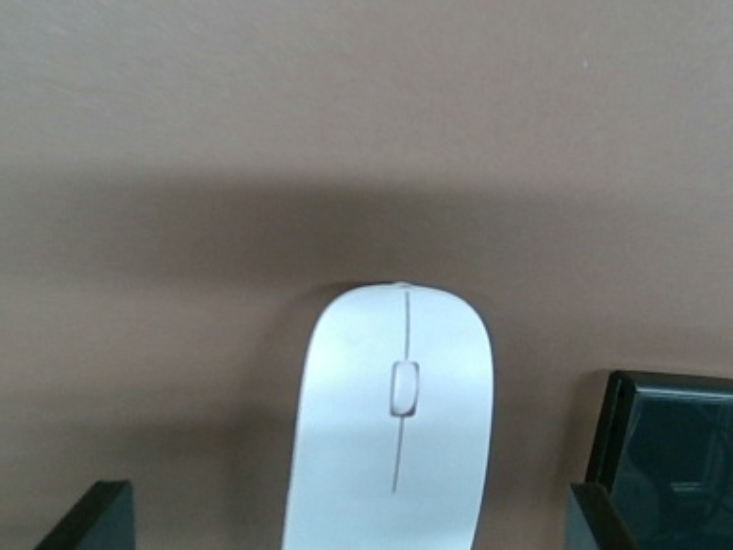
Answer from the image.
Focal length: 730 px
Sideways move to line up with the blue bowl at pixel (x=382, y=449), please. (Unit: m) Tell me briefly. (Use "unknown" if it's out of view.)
unknown
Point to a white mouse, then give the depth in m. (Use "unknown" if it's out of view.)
(x=392, y=481), 0.209 m
